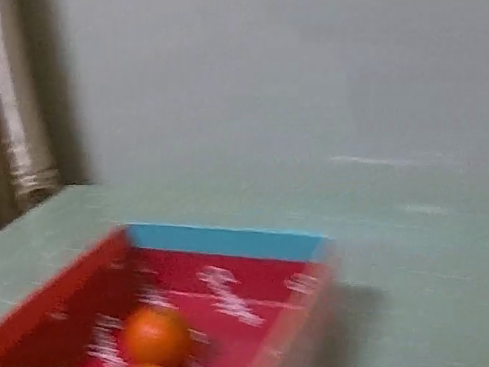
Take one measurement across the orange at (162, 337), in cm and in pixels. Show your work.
Actual span ≈ 4.4 cm
Opposite edges: (121, 332), (193, 342)
Span in pixels = √((193 − 121)² + (342 − 332)²) = 73 px
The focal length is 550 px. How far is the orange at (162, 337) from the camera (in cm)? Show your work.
Depth = focal length × actual span ÷ span in pixels = 550 × 4.4 ÷ 73 = 33.2 cm
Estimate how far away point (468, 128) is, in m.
0.510
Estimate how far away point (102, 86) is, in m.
0.691
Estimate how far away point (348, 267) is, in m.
0.426
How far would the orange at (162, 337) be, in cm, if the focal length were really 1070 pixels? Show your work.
Depth = focal length × actual span ÷ span in pixels = 1070 × 4.4 ÷ 73 = 64.5 cm
